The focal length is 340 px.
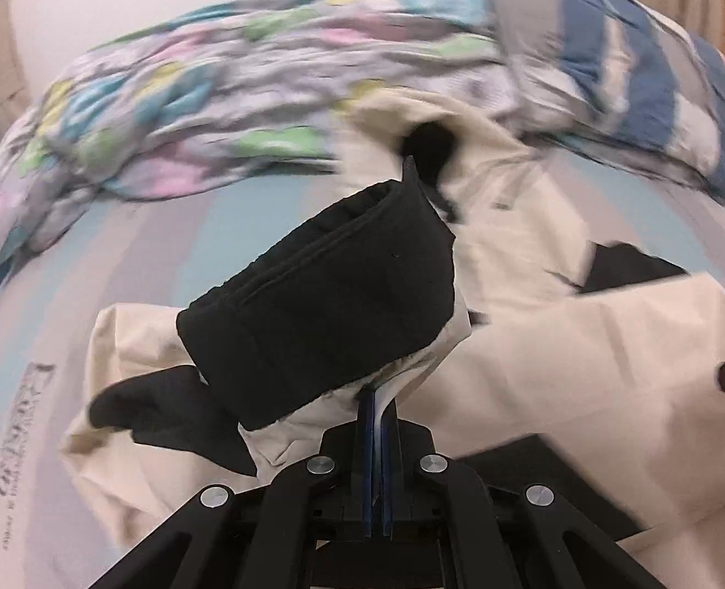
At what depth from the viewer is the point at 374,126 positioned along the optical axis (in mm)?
371

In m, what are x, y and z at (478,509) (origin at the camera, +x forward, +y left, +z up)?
(0.058, -0.024, -0.045)

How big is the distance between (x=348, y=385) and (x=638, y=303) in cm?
27.8

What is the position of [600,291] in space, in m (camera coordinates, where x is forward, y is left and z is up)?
(0.267, -0.225, 0.008)

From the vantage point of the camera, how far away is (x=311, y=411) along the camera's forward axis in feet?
0.370

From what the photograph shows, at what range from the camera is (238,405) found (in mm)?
103

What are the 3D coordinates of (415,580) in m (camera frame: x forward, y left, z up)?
(0.147, -0.030, -0.168)

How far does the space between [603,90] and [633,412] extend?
495 mm

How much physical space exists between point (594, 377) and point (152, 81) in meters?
0.699

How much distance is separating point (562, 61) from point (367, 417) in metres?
0.601

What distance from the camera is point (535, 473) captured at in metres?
0.180

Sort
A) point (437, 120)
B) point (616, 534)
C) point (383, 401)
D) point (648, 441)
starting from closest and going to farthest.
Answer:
point (383, 401) < point (616, 534) < point (648, 441) < point (437, 120)

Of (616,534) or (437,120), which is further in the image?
(437,120)

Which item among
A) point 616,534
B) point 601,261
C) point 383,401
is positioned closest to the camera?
point 383,401

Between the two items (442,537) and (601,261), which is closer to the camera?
(442,537)

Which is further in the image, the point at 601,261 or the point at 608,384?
the point at 601,261

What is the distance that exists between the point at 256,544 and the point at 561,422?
0.228m

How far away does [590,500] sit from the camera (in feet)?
0.518

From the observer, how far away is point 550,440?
0.195 m

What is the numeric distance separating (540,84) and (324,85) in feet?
1.095

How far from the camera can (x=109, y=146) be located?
16.80 inches

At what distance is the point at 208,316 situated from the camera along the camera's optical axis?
0.311ft

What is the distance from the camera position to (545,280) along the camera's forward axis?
0.278 m
